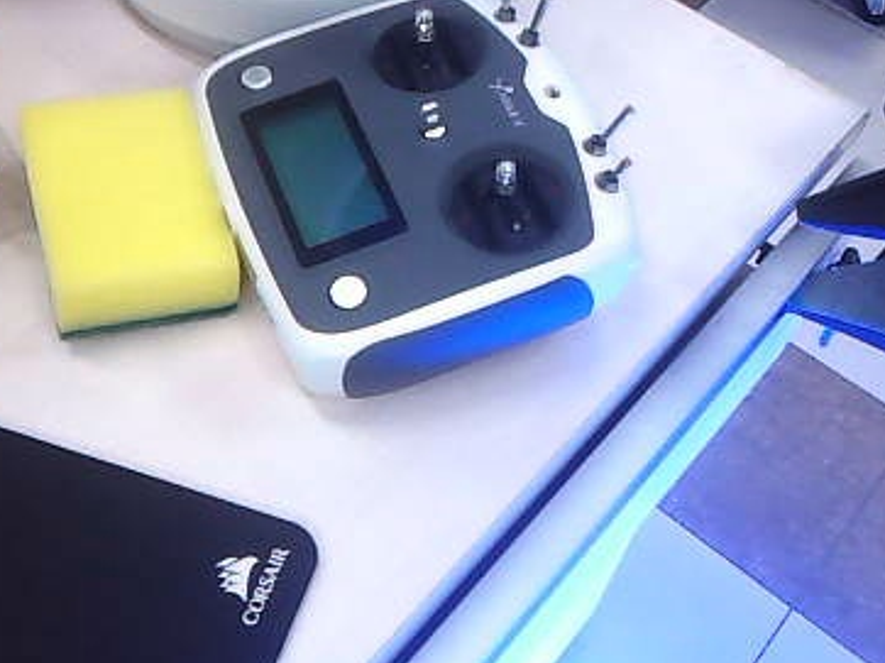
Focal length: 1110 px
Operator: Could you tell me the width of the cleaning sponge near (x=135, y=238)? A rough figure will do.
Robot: 7 centimeters
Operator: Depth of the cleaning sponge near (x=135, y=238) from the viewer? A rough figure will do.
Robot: 43 centimeters
